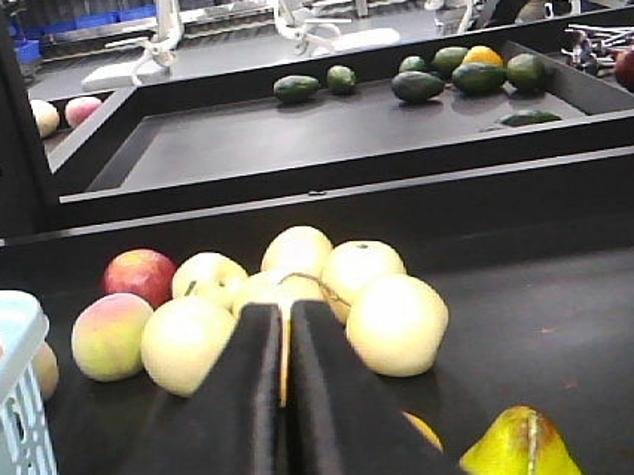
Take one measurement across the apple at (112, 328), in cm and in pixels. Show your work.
Real size ≈ 7.8 cm
Opposite edges: (112, 294), (112, 380)
Size in pixels = 380 - 294 = 86 px
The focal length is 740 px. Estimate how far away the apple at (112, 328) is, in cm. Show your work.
Distance from the camera = focal length · real size / size in pixels = 740 · 7.8 / 86 = 67.1 cm
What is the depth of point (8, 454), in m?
0.447
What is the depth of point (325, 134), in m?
1.279
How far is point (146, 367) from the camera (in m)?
0.615
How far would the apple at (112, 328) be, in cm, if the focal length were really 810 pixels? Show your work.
Distance from the camera = focal length · real size / size in pixels = 810 · 7.8 / 86 = 73.5 cm
